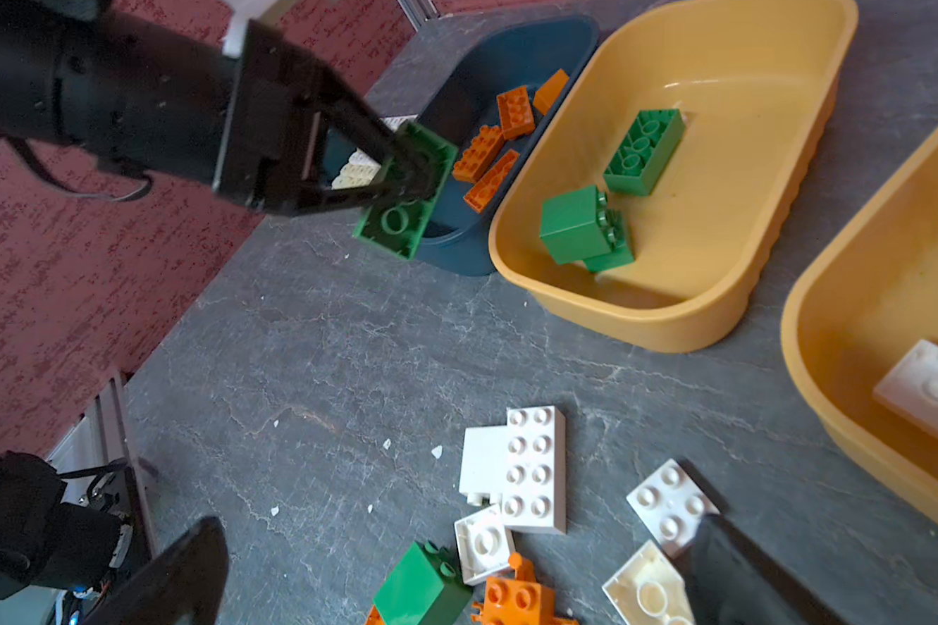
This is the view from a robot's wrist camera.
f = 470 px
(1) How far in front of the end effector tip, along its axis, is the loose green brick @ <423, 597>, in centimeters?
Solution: 9.6
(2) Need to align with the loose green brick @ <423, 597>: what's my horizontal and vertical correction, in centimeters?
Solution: 1.6 to the left; 17.2 down
